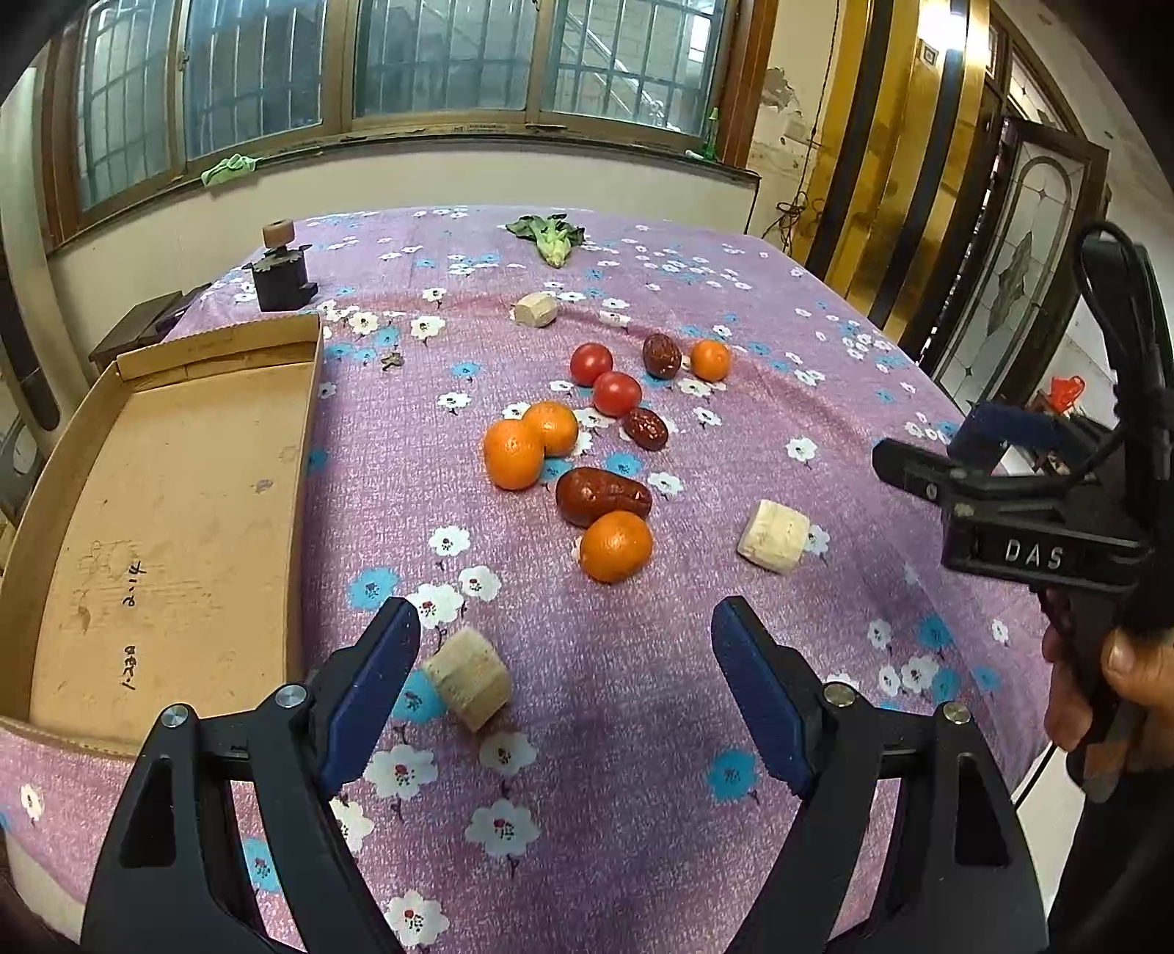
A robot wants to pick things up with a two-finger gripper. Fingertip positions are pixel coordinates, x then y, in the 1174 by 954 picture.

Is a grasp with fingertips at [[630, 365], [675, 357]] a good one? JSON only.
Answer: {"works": true}

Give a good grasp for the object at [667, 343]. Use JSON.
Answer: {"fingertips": [[637, 342], [680, 388]]}

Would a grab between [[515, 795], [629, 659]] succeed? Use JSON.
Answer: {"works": false, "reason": "misses"}

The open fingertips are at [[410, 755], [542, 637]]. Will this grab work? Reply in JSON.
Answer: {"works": true}

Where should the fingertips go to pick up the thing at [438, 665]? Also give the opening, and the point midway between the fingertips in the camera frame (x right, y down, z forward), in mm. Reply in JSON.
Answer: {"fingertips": [[427, 645], [522, 731]], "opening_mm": 52, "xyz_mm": [-36, 79, 159]}

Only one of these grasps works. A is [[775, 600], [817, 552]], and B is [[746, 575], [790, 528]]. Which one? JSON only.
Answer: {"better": "B", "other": "slips"}

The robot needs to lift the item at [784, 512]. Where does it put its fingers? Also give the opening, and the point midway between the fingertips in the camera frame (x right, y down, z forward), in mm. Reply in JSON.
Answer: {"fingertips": [[722, 529], [806, 566]], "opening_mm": 53, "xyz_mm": [106, 35, 222]}

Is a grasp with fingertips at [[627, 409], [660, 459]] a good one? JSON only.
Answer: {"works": false, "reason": "blocked"}

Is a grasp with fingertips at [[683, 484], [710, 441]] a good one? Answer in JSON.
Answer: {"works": false, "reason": "misses"}

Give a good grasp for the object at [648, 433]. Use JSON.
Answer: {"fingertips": [[627, 462], [674, 418]]}

